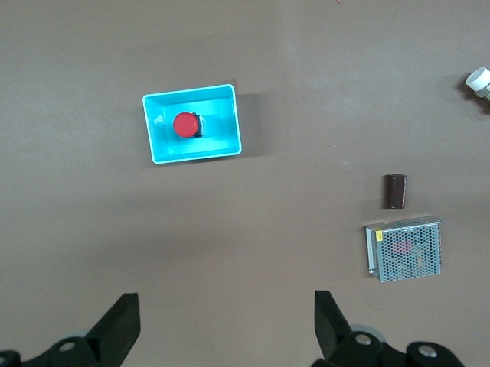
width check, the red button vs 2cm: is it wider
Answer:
Yes.
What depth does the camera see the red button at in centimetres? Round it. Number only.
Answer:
45
